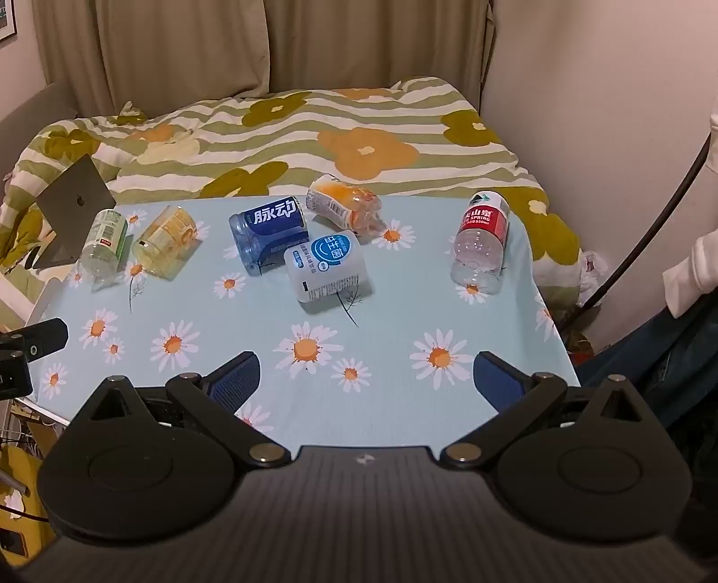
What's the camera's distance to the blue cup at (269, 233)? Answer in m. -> 0.369 m
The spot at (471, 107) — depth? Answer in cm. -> 107.1 cm
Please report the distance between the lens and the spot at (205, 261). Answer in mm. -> 405 mm
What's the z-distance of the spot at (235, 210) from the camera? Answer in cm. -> 47.2 cm
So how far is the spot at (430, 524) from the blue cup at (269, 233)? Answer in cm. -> 36.1 cm
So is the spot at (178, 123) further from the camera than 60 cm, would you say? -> Yep
